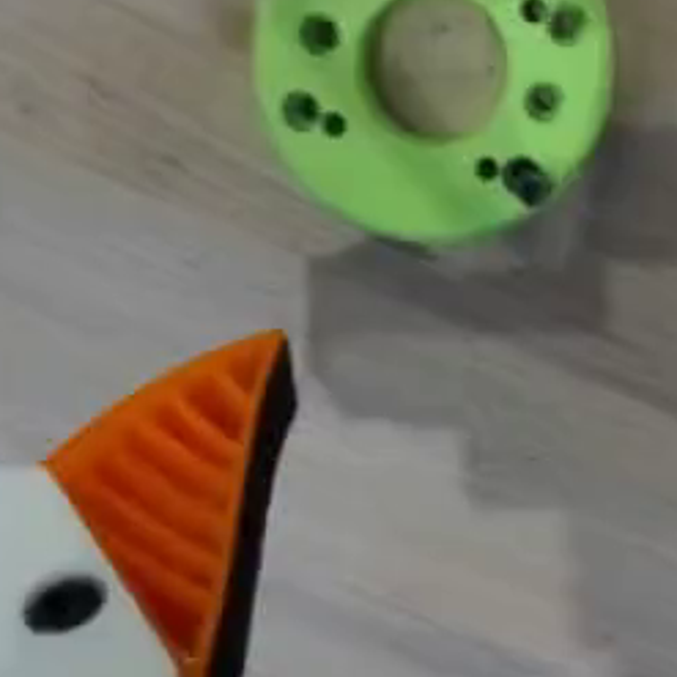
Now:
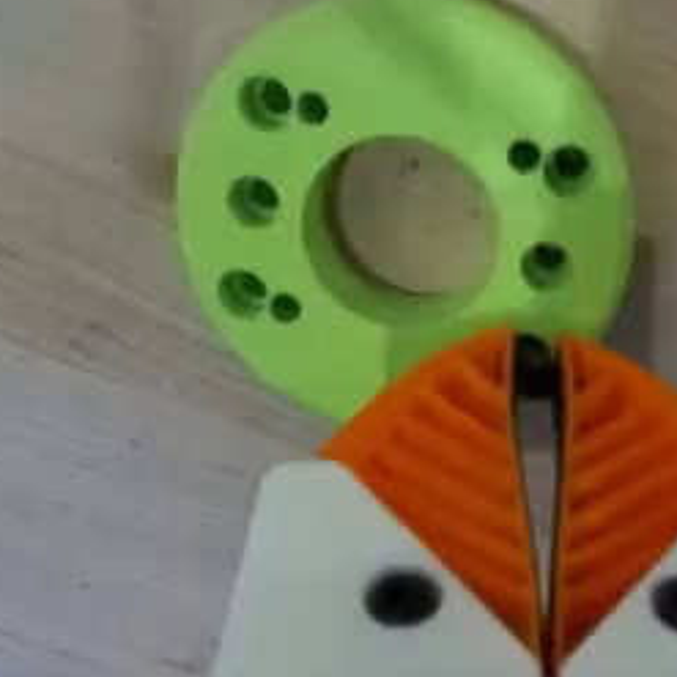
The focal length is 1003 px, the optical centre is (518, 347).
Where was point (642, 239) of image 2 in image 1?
[620, 89]
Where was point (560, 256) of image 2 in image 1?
[555, 95]
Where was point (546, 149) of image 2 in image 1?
[551, 5]
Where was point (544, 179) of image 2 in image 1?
[547, 29]
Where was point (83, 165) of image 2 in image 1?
[175, 20]
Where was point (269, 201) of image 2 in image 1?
[330, 38]
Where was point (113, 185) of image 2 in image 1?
[198, 37]
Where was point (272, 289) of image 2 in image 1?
[325, 108]
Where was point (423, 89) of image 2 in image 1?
out of view
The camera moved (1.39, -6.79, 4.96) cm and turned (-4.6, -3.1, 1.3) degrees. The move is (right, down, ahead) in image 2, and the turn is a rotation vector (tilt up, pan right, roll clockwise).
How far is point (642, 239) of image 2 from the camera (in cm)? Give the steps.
Same point in image 1: (620, 89)
Lens distortion: small
With the camera's turn undone = (620, 89) rotated by (4.6, 3.1, -1.3) degrees = (671, -4)
Disparity in y = -4 − 239 = -243 px
Pixels from centre = -4 − 347 = -351 px
Depth = (focal length × move down − pixels from centre × move ahead) ÷ disparity = (1003 × (-6.79) − (-351) × 4.96) ÷ (-243) = (-6810.37 − (-1740.96)) ÷ (-243) = -5069.41 ÷ (-243) = 20.9 cm
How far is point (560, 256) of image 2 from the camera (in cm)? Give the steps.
Same point in image 1: (555, 95)
Lens distortion: small
With the camera's turn undone = (555, 95) rotated by (4.6, 3.1, -1.3) degrees = (604, 5)
Disparity in y = 5 − 256 = -251 px
Pixels from centre = 5 − 347 = -342 px
Depth = (focal length × move down − pixels from centre × move ahead) ÷ disparity = (1003 × (-6.79) − (-342) × 4.96) ÷ (-251) = (-6810.37 − (-1696.32)) ÷ (-251) = -5114.05 ÷ (-251) = 20.4 cm
